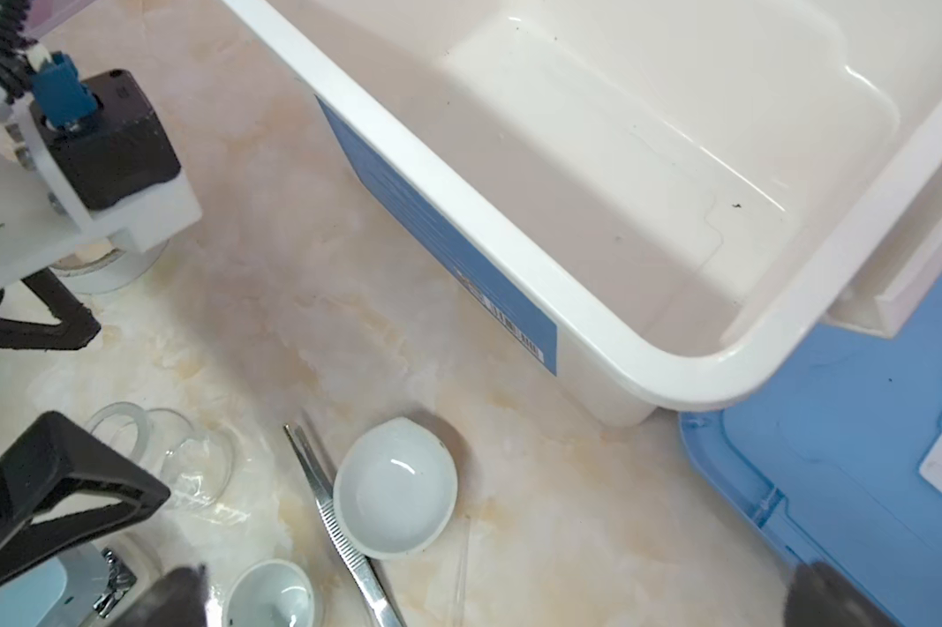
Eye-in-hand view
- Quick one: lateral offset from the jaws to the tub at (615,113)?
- Just about 3.7 in right.
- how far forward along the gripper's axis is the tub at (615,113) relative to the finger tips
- The tub at (615,113) is 14.5 in ahead.
